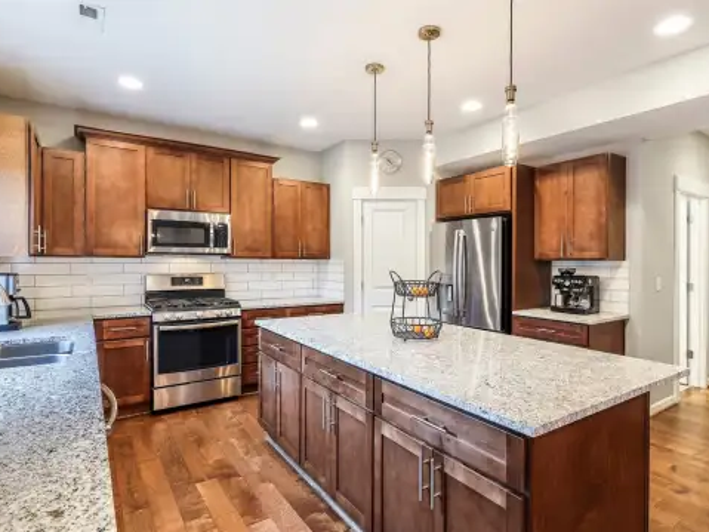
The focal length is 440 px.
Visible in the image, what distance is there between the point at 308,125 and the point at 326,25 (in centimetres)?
178

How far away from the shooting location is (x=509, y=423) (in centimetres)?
119

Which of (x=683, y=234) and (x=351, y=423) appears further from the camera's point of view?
(x=683, y=234)

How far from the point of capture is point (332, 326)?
277 cm

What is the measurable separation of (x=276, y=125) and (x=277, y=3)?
6.57 ft

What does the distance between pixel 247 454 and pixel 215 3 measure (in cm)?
271

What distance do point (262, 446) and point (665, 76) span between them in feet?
11.9

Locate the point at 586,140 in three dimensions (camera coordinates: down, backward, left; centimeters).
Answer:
(-103, -347, -190)

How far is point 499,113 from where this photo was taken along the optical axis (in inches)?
149

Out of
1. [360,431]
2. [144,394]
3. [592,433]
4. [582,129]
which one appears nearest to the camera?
[592,433]

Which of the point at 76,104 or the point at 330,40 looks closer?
the point at 330,40

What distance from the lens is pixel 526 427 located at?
1.15m

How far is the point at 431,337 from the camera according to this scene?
91.8 inches

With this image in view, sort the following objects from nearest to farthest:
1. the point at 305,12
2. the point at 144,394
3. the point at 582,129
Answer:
1. the point at 305,12
2. the point at 582,129
3. the point at 144,394

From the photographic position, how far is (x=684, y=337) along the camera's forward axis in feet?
13.9

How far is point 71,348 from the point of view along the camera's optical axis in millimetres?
2542

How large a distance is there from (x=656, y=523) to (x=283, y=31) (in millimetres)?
3282

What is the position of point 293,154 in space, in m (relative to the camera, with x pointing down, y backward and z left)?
(-1.27, -5.07, 0.68)

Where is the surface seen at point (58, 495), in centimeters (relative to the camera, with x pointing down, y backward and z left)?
(42, -85, 54)

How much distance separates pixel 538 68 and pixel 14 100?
13.3 ft

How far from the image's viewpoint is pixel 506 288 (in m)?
3.95

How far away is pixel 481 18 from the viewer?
233cm

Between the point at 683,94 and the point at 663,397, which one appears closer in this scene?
the point at 683,94
